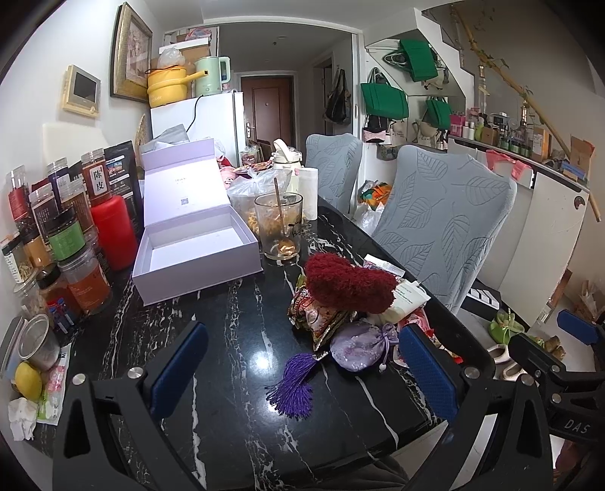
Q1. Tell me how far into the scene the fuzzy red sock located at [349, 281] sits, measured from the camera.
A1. 8.8in

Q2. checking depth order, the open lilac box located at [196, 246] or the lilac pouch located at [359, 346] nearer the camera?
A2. The lilac pouch

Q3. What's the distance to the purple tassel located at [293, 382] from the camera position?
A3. 8.5in

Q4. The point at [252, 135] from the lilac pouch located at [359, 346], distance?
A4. 162.8in

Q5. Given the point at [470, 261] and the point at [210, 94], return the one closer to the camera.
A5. The point at [470, 261]

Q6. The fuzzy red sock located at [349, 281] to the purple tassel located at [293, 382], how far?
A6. 4.7in

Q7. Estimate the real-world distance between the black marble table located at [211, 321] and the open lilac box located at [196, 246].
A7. 9.4in

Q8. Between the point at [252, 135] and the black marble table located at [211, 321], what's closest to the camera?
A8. The black marble table located at [211, 321]

